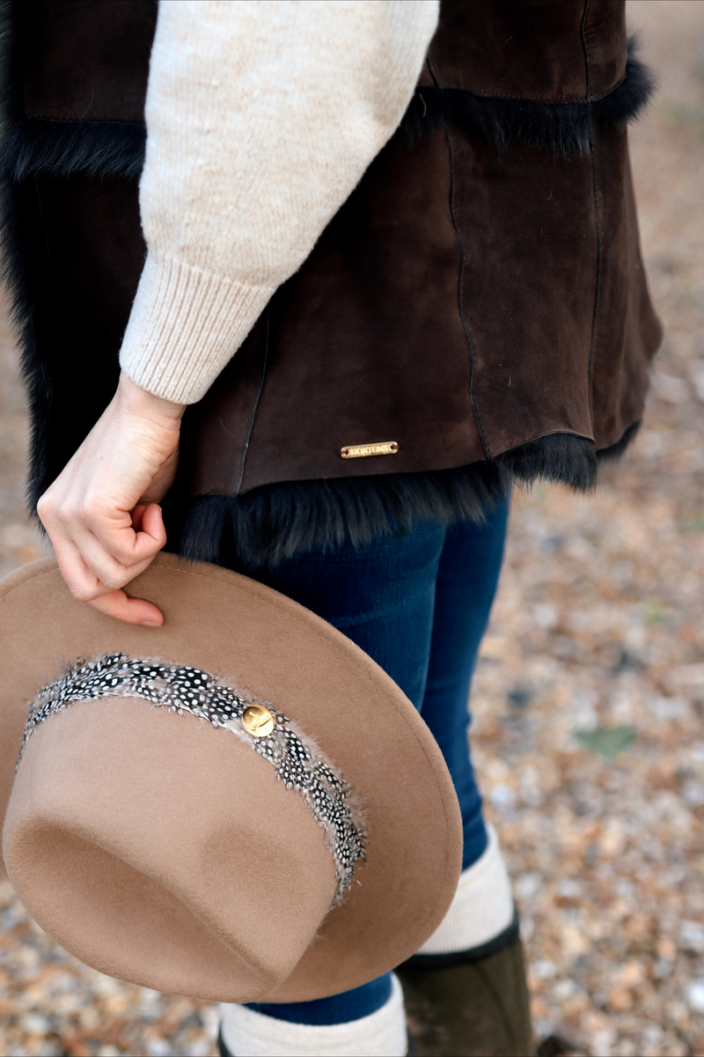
Does the ribbed sock cuff at (476, 905) or the spotted feather trim at (229, 717) sit farther from the camera? Use a full sentence. Depth comparison of the ribbed sock cuff at (476, 905) and the spotted feather trim at (229, 717): the farther is the ribbed sock cuff.
Does the spot at (278, 81) or the spot at (605, 403) sit farther from the camera? Use a full sentence. Depth comparison of the spot at (278, 81) and the spot at (605, 403): the farther is the spot at (605, 403).
Depth estimate for the shearling fur trim at (364, 503), please. No need to be exact. Use a full sentence. Measured from the camera, the shearling fur trim at (364, 503) is 95cm away.
how far away is the sweater cuff at (186, 328) from the camera in this shot
No need to be exact. Use a full sentence. The camera is separated from the sweater cuff at (186, 328) by 89cm.
Looking at this photo, what's the depth of the spot at (219, 789)? No need to be exact. Use a full sentence. Along the camera's viewing axis, the spot at (219, 789) is 96cm out.
Is the spot at (120, 710) less than 200cm from the camera? yes
